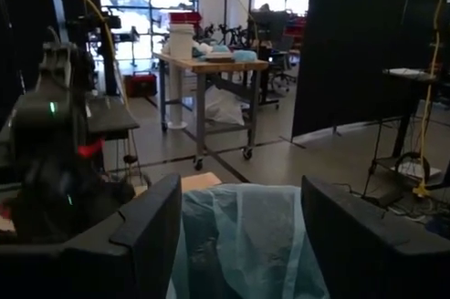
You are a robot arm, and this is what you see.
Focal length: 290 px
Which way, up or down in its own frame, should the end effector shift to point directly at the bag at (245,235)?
The gripper should go down.
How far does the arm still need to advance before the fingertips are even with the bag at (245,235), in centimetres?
17.2 centimetres more.
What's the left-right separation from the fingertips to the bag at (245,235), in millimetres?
Close to 28 millimetres right.
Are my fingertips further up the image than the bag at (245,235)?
Yes.
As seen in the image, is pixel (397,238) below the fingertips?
Yes.
